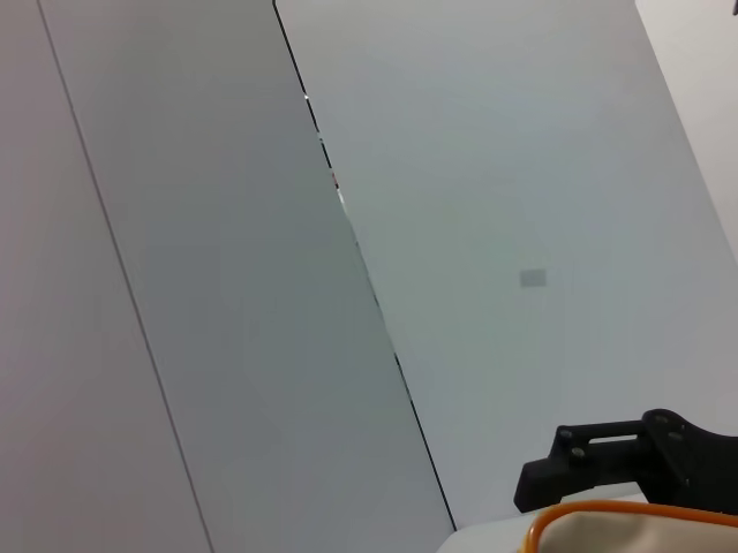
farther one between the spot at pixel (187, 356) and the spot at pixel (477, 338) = the spot at pixel (477, 338)
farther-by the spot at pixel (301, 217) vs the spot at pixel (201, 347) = 8.8 inches
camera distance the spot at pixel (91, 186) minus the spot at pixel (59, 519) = 4.7 inches
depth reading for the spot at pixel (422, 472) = 34.6 inches
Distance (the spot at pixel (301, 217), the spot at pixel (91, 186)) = 12.0 inches
